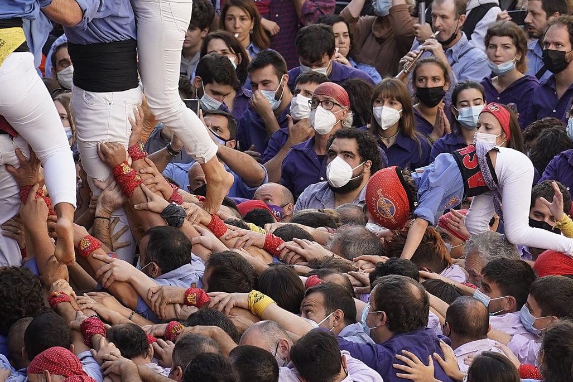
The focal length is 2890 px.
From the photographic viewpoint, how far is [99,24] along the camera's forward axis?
530 inches

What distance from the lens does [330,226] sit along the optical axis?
15.0m

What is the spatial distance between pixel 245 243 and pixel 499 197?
1253 millimetres

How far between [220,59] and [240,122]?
1.00 m

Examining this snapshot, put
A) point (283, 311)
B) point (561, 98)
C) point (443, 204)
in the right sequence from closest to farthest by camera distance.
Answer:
point (283, 311)
point (443, 204)
point (561, 98)

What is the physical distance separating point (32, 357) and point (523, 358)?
82.6 inches

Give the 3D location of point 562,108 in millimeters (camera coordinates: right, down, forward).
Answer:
(1689, -506, 17666)

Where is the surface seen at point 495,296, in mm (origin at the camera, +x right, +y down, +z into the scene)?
(920, 468, 12733)

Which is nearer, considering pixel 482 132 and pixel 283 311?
pixel 283 311

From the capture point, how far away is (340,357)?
10922mm

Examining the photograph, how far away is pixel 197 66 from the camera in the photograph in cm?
1840

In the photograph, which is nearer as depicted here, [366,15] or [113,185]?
[113,185]

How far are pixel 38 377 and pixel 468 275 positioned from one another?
3.21 meters

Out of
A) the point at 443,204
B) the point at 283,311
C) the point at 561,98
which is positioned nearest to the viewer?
the point at 283,311

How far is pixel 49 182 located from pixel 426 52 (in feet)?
17.9

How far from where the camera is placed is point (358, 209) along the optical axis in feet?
50.0

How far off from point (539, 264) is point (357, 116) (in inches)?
188

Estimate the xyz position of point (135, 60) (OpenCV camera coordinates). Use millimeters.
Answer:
(-724, -628, 13925)

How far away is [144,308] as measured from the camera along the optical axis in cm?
1306

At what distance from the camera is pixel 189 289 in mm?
12662

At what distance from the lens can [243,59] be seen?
1884cm

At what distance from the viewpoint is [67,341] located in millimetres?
11334

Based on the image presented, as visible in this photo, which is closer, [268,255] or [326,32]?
[268,255]
